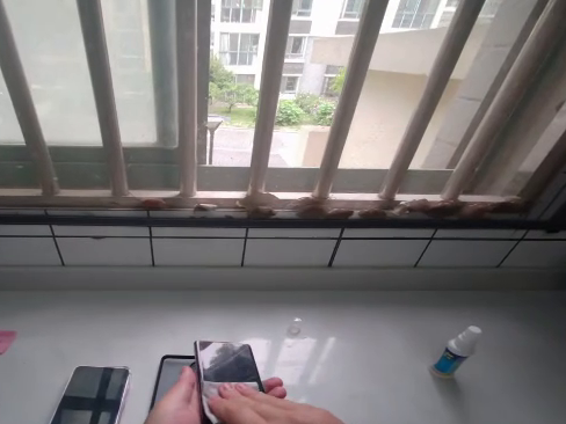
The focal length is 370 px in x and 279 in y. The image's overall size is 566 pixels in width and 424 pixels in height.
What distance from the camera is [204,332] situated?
0.518 m

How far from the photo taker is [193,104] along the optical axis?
1.574 feet

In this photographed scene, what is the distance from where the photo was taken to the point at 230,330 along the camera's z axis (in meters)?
0.526

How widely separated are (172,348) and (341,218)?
0.359 m

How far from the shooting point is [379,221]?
622 millimetres

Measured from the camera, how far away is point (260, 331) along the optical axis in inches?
21.19

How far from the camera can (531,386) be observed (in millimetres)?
509

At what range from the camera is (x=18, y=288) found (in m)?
0.557

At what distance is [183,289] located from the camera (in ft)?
1.969

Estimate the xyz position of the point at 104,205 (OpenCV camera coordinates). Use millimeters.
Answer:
(-264, -16, 520)

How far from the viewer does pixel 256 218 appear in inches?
22.54

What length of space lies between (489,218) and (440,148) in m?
0.294

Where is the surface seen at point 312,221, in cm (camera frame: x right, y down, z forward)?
(4.4, 2.1, 60.3)

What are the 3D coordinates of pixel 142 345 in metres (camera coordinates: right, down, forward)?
(-0.192, 0.247, 0.467)
